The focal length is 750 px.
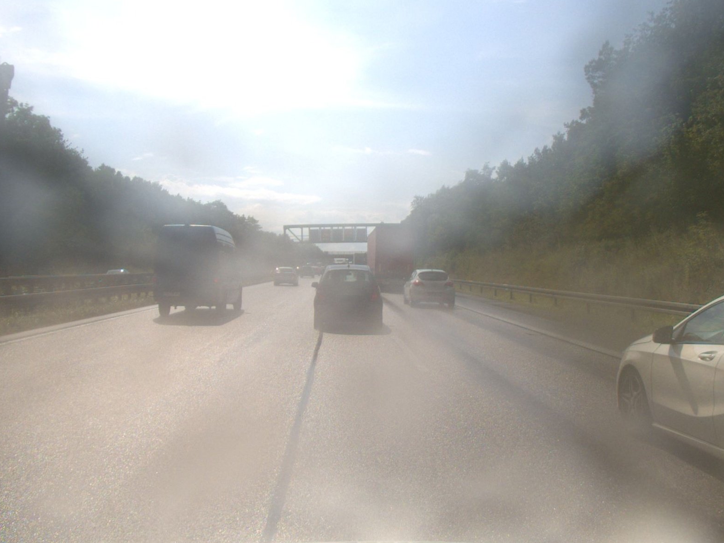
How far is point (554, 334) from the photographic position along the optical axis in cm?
1808

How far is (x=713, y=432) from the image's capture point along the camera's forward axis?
569 cm

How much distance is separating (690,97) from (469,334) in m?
28.3

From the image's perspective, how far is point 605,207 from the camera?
39158mm

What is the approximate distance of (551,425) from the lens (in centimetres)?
733

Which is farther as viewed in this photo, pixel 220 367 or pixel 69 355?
pixel 69 355

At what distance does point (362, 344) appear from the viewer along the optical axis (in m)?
14.9

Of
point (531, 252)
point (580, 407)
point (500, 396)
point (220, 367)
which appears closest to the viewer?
point (580, 407)

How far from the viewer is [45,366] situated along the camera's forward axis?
11140 millimetres

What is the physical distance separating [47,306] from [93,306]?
7.86 ft

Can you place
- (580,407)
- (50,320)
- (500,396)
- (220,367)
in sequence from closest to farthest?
(580,407) < (500,396) < (220,367) < (50,320)

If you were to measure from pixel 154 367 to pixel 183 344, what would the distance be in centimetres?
369

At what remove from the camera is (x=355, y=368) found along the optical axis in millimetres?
11481

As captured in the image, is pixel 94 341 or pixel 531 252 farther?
pixel 531 252

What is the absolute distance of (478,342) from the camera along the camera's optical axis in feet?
51.4

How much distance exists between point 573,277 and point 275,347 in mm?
27403

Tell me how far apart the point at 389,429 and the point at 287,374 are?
382cm

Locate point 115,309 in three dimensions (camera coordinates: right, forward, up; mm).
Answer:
(-7997, 24249, -1161)

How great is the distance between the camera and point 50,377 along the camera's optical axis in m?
10.1

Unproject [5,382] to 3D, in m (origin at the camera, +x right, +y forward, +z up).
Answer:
(-4.62, 9.68, -1.38)

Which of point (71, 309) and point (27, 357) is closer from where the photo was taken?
point (27, 357)

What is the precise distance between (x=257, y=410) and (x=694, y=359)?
4390mm

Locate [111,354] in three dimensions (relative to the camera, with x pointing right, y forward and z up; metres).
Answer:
(-4.24, 12.68, -1.34)
